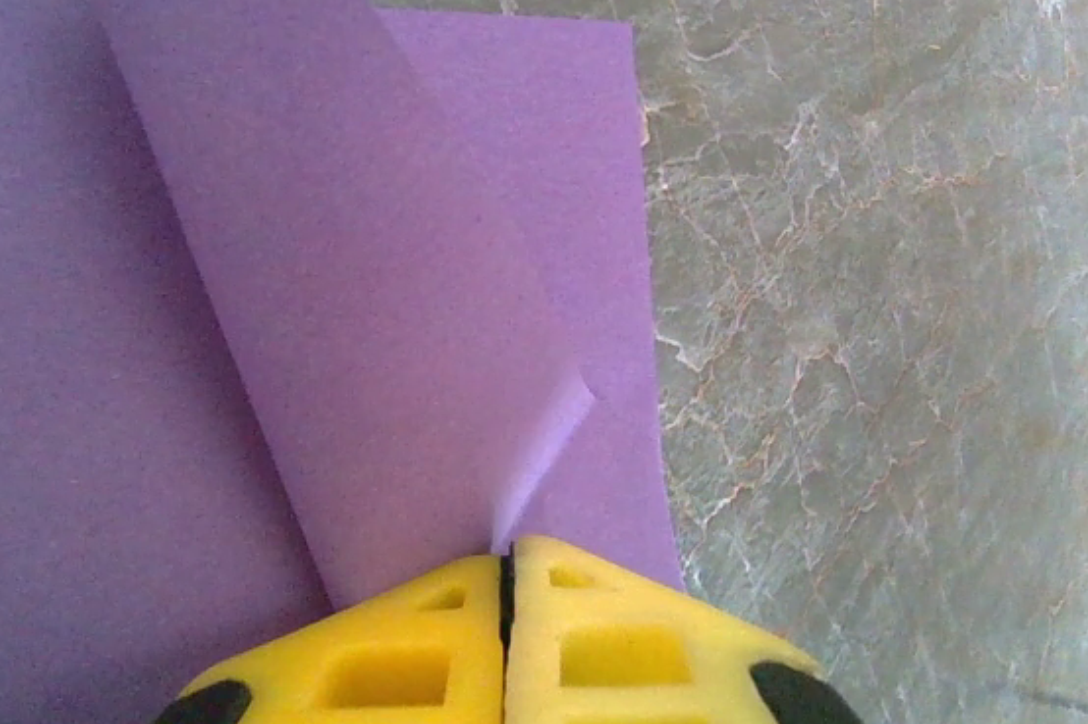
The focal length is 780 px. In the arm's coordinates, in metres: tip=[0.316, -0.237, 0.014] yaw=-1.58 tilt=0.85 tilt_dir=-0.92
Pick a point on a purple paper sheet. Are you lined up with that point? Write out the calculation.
Purple paper sheet: at (411, 377)
Spot straight below the gripper: (497, 573)
Offset right in the image: about -0.015 m
Offset up in the image: about 0.026 m
Image right, in the arm's axes = (cos(yaw), sin(yaw)) = (cos(-1.58), sin(-1.58)) = (-0.009, -1.000)
Image up, in the arm's axes = (-sin(yaw), cos(yaw)) = (1.000, -0.009)
Move = offset right * image right + offset up * image up = -0.015 * (-0.009, -1.000) + 0.026 * (1.000, -0.009) = (0.026, 0.015) m
Target = tip + move = (0.316, -0.237) + (0.026, 0.015) = (0.342, -0.222) m
Length of the move = sqrt(0.026^2 + 0.015^2) = 0.030 m
Lined up (within 0.02 m)? 0.030 >= 0.02, so no
